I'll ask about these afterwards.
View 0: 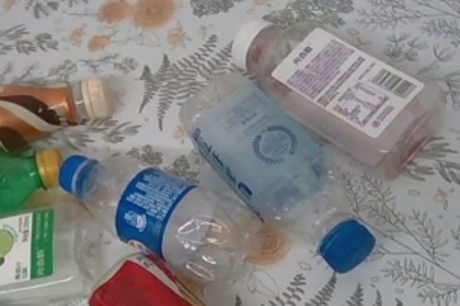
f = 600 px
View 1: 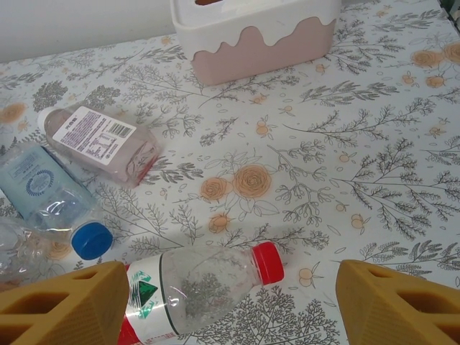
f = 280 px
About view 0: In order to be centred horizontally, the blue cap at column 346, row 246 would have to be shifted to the left.
